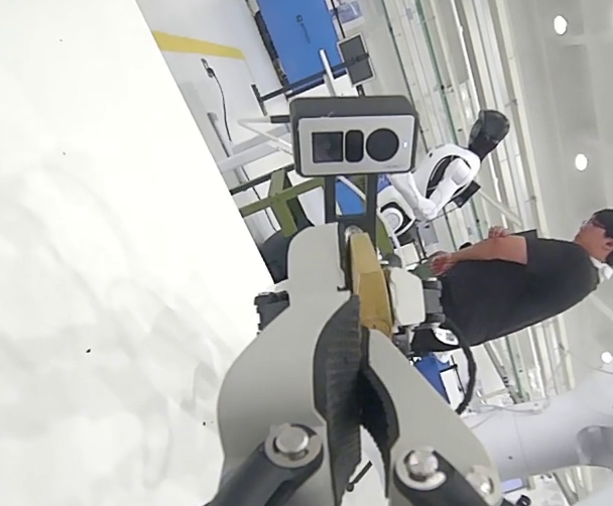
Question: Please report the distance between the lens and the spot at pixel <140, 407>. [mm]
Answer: 334

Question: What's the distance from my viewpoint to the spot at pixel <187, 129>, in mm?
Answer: 655

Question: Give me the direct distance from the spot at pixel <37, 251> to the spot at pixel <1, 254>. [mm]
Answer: 29

